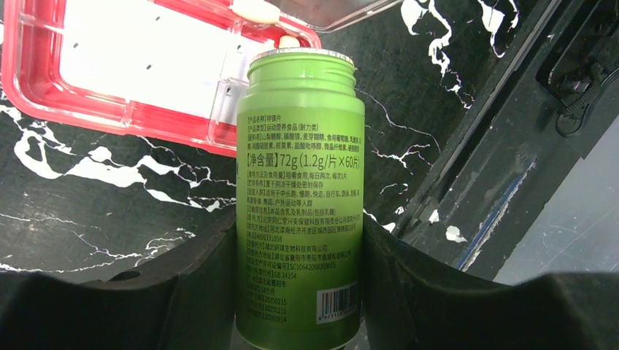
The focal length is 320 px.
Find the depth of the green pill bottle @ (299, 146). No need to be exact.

100mm

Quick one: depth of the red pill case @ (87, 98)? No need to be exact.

131mm

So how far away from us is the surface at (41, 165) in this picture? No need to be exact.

138mm

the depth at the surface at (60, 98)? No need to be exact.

124mm

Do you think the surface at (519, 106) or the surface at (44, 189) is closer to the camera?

The surface at (44, 189)

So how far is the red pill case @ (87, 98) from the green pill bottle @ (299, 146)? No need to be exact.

98mm

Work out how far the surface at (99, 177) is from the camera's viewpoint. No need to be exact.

149mm

